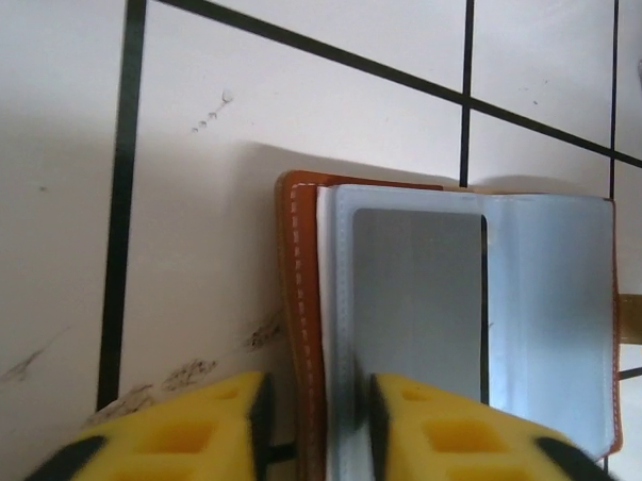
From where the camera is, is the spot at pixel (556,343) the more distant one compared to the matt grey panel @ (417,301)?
Yep.

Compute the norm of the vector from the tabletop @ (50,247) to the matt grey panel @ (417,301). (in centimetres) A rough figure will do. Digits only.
8

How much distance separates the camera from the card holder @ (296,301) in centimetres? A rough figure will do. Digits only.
9

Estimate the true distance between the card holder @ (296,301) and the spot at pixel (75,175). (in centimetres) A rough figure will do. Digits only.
5

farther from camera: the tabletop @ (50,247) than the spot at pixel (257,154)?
Nope.

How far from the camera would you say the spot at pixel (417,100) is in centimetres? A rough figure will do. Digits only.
12

